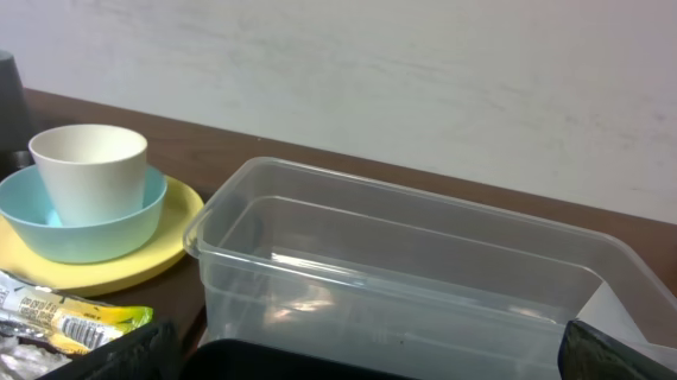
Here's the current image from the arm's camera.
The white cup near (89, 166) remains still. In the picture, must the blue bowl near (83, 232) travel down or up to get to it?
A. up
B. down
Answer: A.
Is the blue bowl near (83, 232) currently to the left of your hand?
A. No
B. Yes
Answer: B.
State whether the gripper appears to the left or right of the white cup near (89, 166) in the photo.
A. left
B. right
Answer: B.
